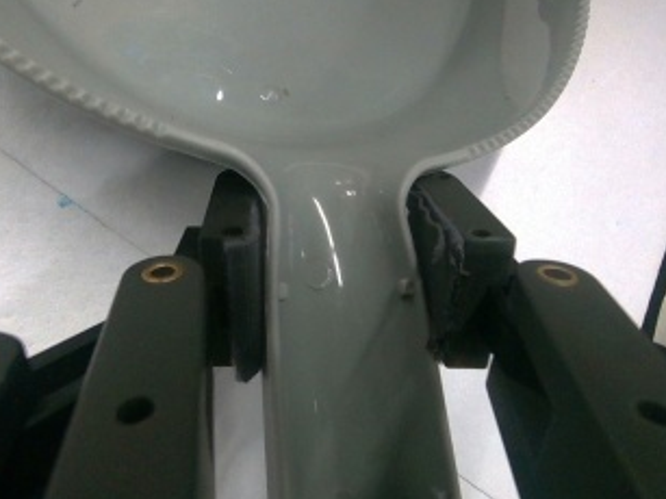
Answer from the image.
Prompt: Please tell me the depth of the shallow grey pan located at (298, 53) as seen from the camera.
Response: Looks like 0.125 m.

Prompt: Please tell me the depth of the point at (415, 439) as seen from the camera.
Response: Looks like 0.078 m.

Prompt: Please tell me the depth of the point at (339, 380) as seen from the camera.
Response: Looks like 0.082 m.

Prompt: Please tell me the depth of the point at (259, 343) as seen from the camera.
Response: Looks like 0.084 m.

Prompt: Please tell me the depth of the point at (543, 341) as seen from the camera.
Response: Looks like 0.068 m.

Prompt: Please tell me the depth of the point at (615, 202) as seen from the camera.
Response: Looks like 0.166 m.

